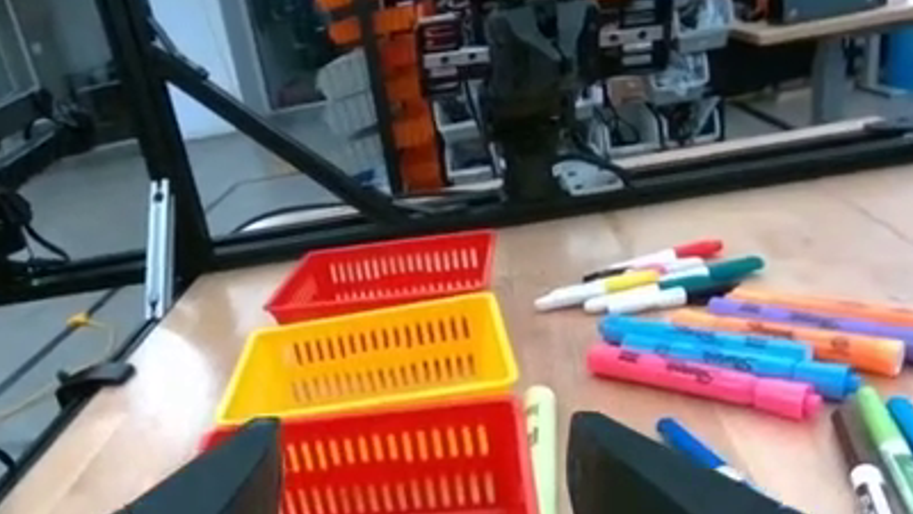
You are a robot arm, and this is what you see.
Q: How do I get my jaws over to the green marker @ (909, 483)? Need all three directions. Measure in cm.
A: right: 21.6, then down: 11.2, then forward: 15.9
